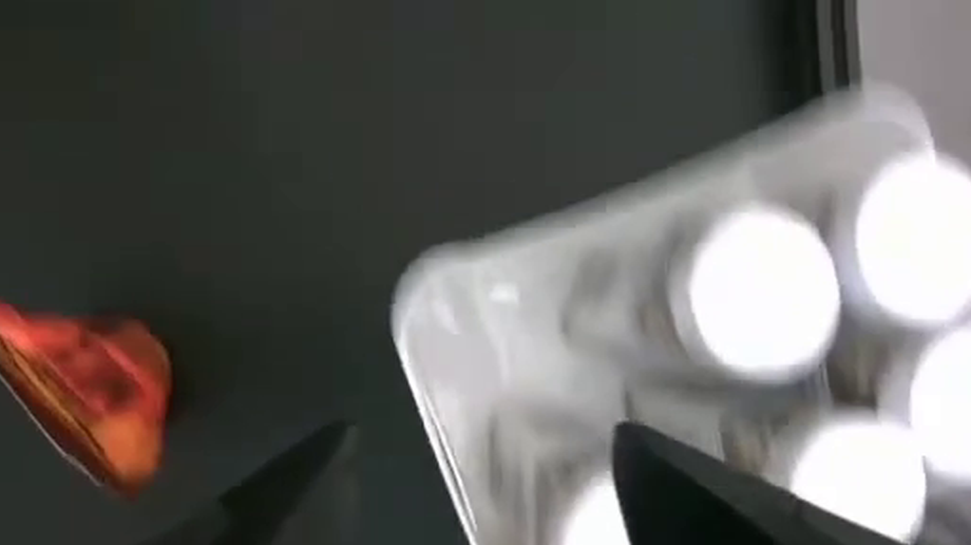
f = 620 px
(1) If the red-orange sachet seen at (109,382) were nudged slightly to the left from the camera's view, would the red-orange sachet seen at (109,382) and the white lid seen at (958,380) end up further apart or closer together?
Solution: further apart
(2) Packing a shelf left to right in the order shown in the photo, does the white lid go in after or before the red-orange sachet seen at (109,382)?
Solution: after
